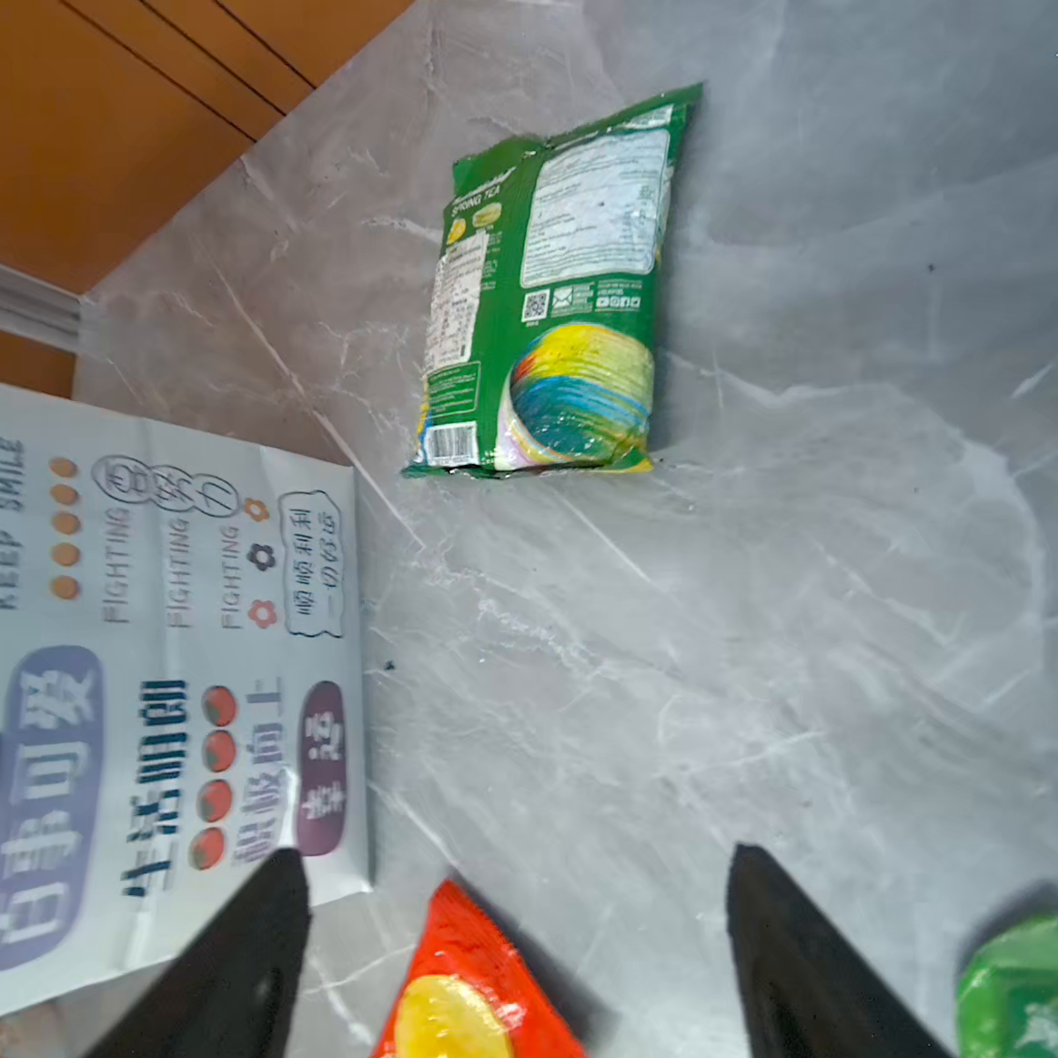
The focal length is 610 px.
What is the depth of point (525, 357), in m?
0.252
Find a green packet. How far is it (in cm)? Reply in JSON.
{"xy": [545, 286], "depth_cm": 25.2}
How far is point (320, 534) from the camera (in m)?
0.315
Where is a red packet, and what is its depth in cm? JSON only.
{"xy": [478, 1032], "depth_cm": 24.3}
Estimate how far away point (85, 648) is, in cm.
21.2
